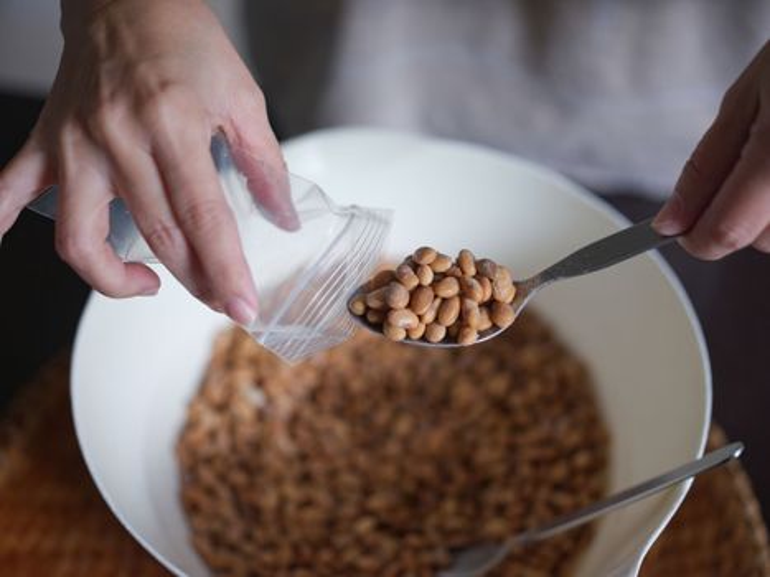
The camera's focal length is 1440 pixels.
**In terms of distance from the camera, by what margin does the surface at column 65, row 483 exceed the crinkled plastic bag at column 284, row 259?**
102 mm

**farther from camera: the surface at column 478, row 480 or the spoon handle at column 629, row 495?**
the surface at column 478, row 480

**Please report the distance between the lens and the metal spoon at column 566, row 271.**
575 mm

